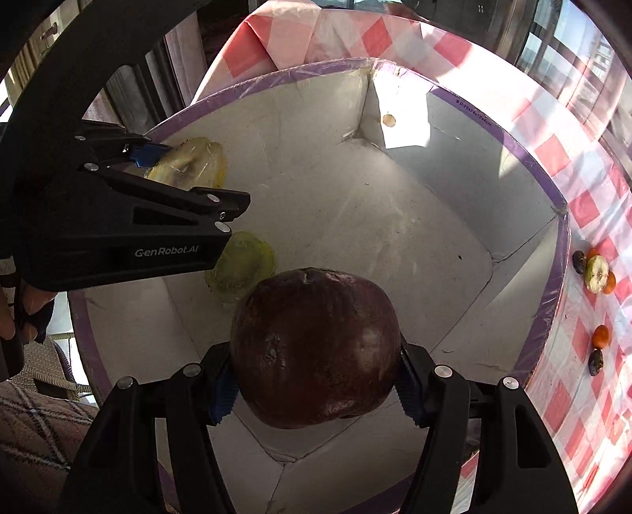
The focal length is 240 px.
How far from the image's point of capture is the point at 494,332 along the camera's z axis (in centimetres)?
12.7

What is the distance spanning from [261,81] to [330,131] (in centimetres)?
11.5

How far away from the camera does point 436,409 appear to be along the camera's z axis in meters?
0.060

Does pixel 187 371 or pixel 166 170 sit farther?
pixel 166 170

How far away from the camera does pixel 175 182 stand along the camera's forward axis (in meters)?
0.125

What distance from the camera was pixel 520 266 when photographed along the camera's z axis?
0.522ft

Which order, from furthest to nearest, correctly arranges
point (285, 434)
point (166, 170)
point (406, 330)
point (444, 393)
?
1. point (406, 330)
2. point (285, 434)
3. point (166, 170)
4. point (444, 393)

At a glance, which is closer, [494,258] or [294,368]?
[294,368]

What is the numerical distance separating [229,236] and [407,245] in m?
0.184

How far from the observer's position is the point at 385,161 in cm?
27.4

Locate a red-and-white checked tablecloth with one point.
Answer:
[585, 206]

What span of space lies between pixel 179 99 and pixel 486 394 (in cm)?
122.0

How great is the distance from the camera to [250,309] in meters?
0.088

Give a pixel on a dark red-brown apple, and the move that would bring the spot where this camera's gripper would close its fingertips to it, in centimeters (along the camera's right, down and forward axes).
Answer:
(316, 348), offset (-0.1, -0.9, -5.3)

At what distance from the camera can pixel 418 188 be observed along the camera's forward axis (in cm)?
25.8

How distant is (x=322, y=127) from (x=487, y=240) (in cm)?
22.4

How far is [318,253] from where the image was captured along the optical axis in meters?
0.223

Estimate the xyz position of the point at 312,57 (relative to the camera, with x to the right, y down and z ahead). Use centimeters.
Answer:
(-0.5, -21.3, 18.7)

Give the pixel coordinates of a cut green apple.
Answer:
(597, 273)

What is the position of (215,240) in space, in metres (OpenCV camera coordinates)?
(-0.039, -0.009, 0.089)
